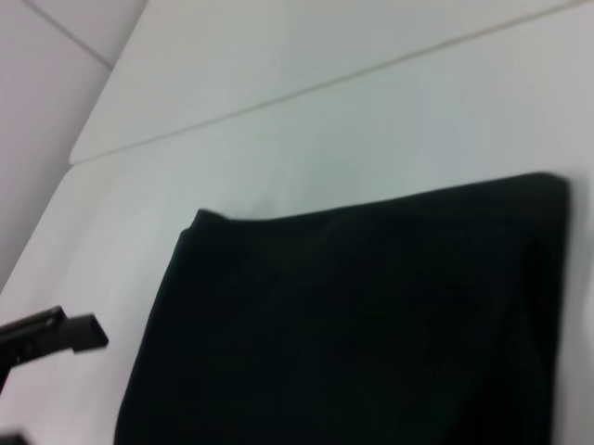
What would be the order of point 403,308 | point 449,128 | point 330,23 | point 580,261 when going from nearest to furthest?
point 580,261 → point 403,308 → point 449,128 → point 330,23

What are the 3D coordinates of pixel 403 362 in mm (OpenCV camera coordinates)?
(49, 66, 273)

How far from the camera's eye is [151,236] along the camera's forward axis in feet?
1.711

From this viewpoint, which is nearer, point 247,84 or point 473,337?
point 473,337

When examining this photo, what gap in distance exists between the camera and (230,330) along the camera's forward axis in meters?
0.369

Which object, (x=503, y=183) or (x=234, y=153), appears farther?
(x=234, y=153)

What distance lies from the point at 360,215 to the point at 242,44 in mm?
326

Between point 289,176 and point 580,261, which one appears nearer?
point 580,261

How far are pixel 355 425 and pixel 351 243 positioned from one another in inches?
4.25

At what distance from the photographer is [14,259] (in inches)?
31.17

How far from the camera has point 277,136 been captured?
0.462 m

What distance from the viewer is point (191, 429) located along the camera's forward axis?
346 mm

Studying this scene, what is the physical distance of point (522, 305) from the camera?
0.250 metres

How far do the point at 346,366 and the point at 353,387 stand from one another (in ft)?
0.039

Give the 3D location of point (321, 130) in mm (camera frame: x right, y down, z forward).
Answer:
(14, -72, 425)

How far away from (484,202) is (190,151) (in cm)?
34.0

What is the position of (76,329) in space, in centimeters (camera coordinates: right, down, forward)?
(-13.4, 6.2, 33.7)

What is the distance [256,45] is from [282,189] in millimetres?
218

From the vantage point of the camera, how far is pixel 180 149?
0.573 meters

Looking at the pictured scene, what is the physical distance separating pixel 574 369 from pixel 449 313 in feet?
0.196

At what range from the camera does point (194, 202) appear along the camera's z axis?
19.62 inches

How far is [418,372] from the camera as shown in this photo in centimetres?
26.5

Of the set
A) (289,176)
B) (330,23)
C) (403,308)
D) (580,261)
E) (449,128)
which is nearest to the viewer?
(580,261)
